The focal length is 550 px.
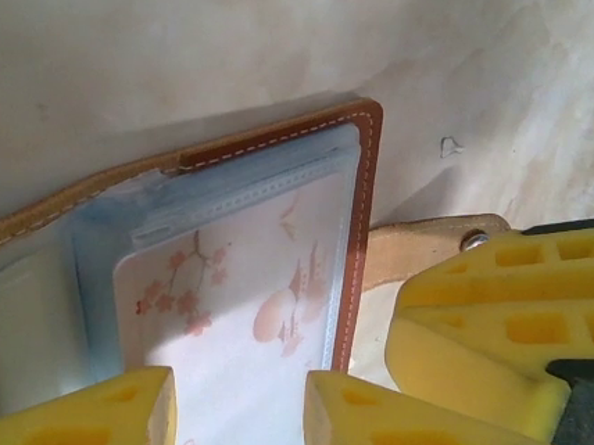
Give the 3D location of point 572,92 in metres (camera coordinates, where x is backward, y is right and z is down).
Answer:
(-0.237, 0.114, -0.055)

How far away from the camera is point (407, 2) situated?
13.1 centimetres

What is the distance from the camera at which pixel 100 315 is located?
8.9 centimetres

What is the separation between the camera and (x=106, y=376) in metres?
0.10

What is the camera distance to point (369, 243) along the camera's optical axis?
16.2 centimetres

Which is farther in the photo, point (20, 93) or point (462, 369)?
point (462, 369)

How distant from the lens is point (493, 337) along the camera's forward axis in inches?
4.05

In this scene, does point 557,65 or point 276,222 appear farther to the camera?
point 557,65

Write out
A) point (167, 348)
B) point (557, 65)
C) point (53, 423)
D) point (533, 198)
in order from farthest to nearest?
point (533, 198)
point (557, 65)
point (167, 348)
point (53, 423)

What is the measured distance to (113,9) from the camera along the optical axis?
0.260ft

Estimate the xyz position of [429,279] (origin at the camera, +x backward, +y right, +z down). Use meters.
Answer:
(-0.131, 0.030, 0.013)

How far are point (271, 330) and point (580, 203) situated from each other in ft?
0.85

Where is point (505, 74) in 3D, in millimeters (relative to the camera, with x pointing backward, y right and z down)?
(-185, 68, -49)

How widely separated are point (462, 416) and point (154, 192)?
5.6cm

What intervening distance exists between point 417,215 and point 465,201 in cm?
3.3

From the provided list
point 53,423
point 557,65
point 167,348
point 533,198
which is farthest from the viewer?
point 533,198

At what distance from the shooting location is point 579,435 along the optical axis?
9.0cm

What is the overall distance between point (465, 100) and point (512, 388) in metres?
0.10

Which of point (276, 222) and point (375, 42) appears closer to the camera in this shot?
point (276, 222)

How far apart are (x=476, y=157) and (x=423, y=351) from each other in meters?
0.10

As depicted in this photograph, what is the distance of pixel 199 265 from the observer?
3.68 inches

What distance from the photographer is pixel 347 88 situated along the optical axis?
12.8 cm

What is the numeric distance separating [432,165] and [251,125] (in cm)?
8.1
